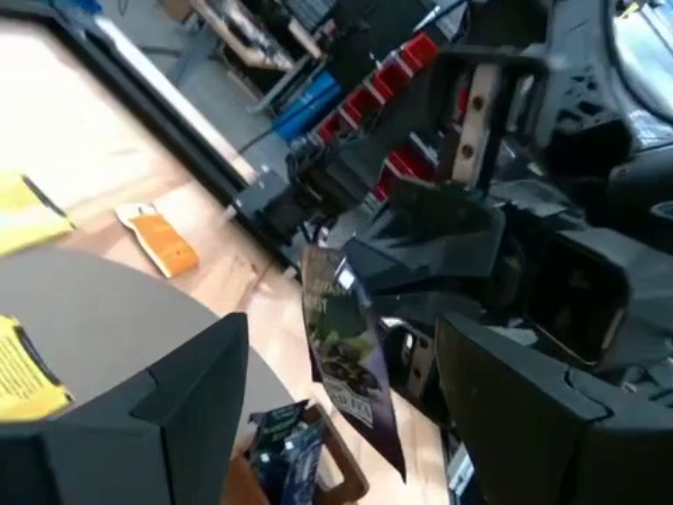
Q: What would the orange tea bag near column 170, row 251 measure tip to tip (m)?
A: 0.084 metres
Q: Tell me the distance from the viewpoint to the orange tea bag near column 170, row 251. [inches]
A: 16.8 inches
